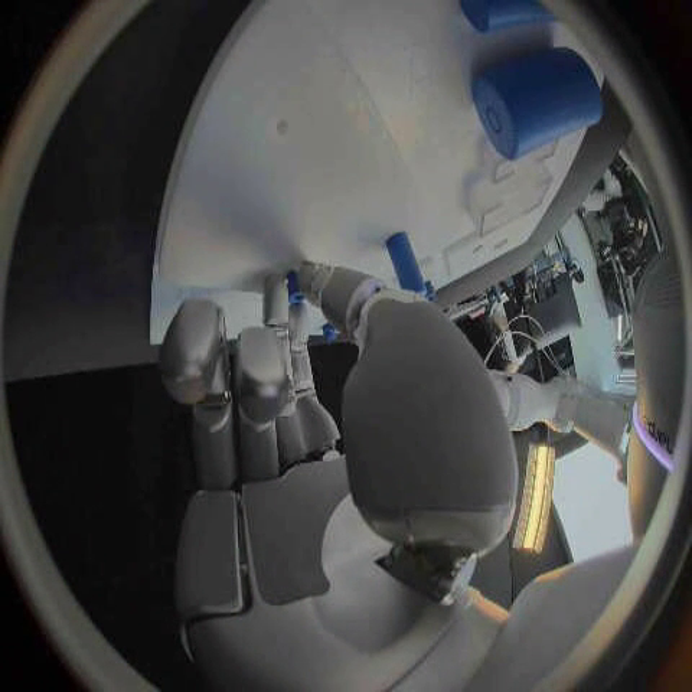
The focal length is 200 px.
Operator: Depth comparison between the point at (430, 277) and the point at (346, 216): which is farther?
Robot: The point at (430, 277).
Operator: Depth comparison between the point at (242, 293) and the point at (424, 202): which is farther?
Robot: The point at (242, 293).
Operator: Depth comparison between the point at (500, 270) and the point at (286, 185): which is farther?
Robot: The point at (500, 270).
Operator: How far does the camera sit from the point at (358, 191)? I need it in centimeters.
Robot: 8.6 cm.
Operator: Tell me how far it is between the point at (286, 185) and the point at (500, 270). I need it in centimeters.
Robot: 53.2 cm.
